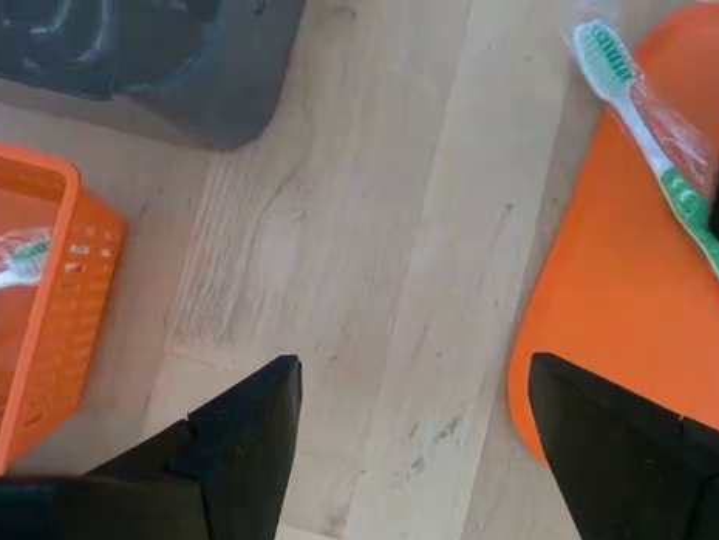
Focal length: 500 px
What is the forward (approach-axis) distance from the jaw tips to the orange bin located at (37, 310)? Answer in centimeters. It's 4.8 centimeters.
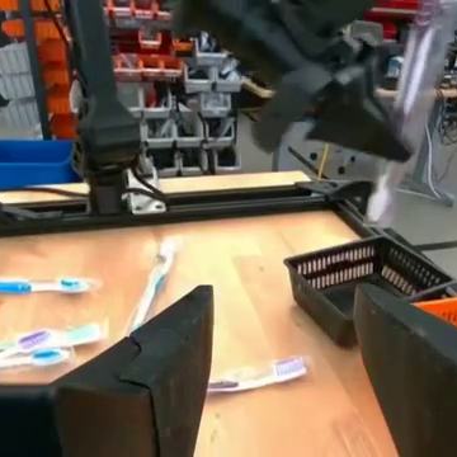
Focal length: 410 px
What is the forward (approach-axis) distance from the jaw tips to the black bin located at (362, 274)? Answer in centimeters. It's 36.6 centimeters.
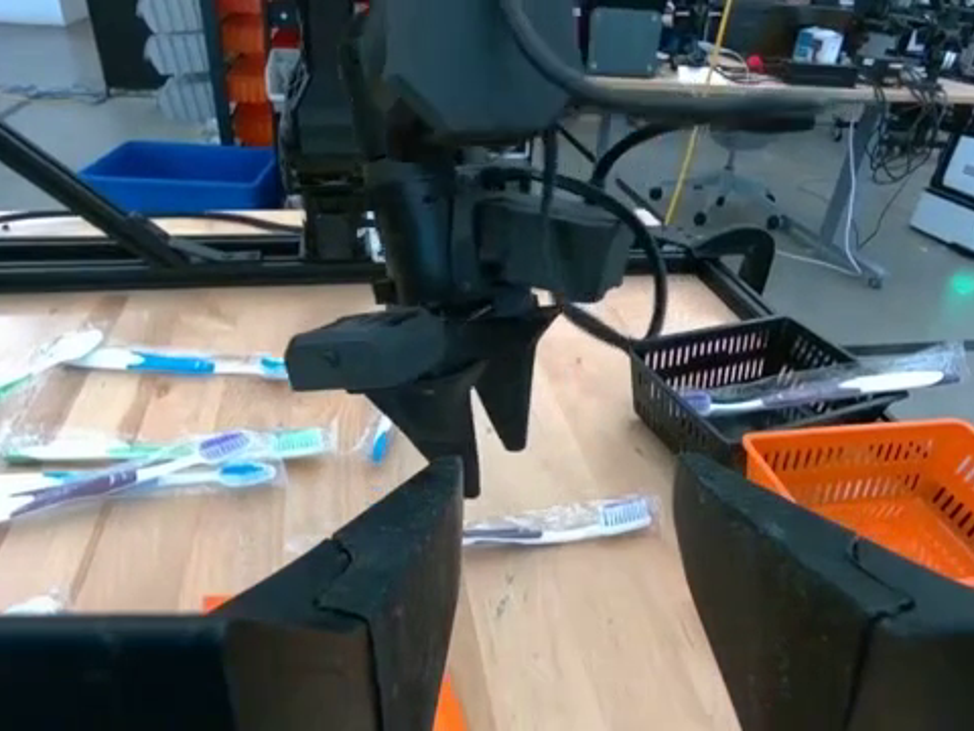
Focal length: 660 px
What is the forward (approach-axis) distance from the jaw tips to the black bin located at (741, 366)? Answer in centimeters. It's 37.2 centimeters.
